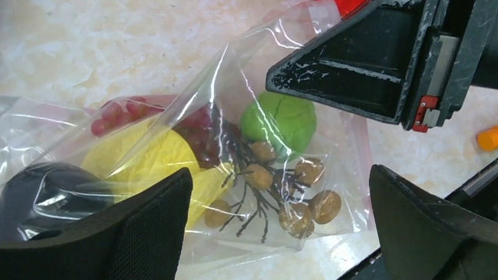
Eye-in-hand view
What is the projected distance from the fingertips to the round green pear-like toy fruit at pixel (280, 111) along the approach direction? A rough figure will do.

10 centimeters

